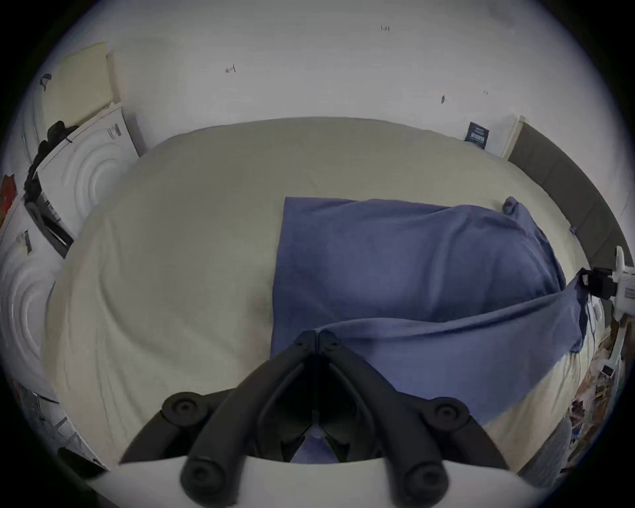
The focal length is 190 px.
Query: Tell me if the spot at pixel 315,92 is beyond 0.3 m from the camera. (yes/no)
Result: yes
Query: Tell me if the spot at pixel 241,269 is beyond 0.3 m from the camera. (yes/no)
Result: no
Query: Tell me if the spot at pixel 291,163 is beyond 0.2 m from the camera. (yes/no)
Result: yes
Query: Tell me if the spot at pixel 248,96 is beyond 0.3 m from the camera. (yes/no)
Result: yes
